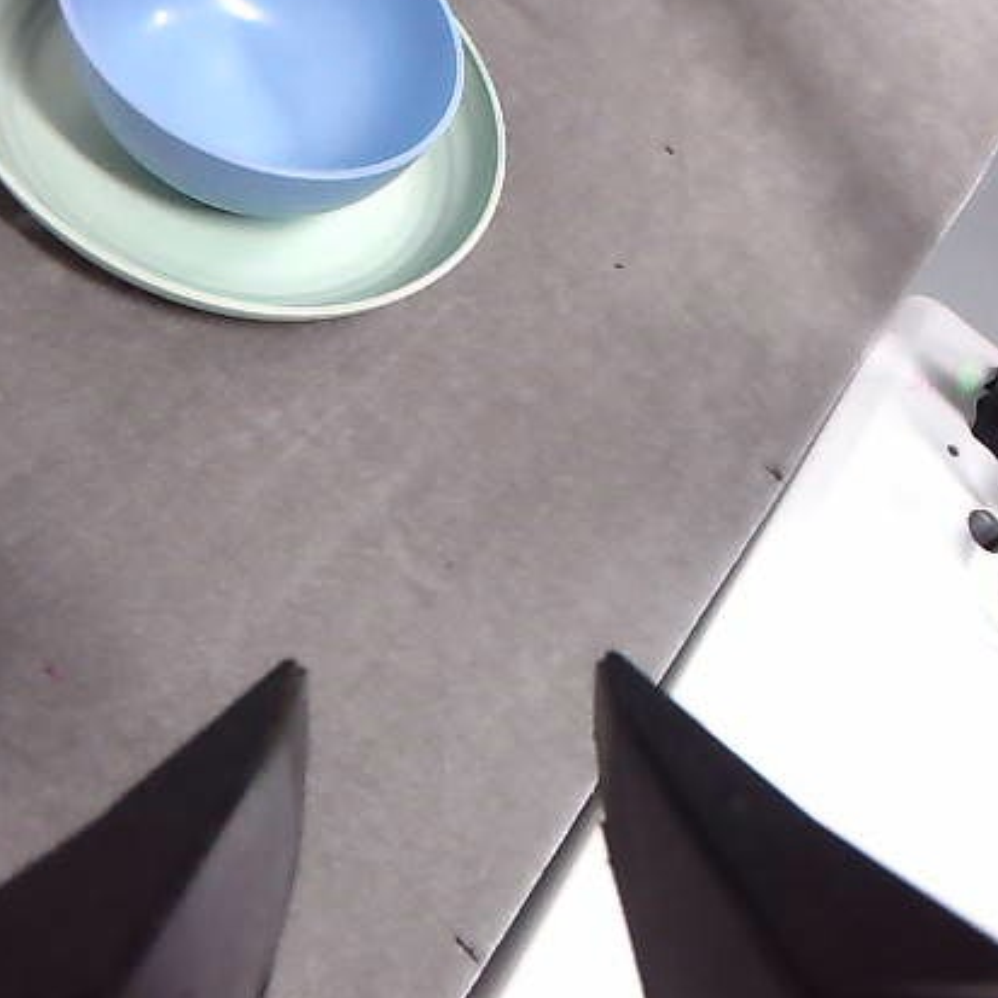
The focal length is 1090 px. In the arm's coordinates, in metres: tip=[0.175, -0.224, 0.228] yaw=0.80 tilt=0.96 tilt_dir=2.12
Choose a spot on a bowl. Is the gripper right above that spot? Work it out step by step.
Bowl: pixel (257, 27)
Going straight down, the gripper lands at: (203, 941)
Error right in the image: about -0.021 m (measured parallel to the ground, though from here the point appears right of the landing spot)
Error up in the image: about 0.321 m
Image right, in the arm's axes = (cos(yaw), sin(yaw)) = (cos(0.80), sin(0.80)) = (0.697, 0.717)
Image up, in the arm's axes = (-sin(yaw), cos(yaw)) = (-0.717, 0.697)
Move = error right * image right + error up * image up = -0.021 * (0.697, 0.717) + 0.321 * (-0.717, 0.697) = (-0.245, 0.209) m
Target = tip + move = (0.175, -0.224) + (-0.245, 0.209) = (-0.070, -0.015) m
Length of the move = sqrt((-0.245)^2 + 0.209^2) = 0.322 m
Lined up (within 0.02 m)? 0.322 >= 0.02, so no
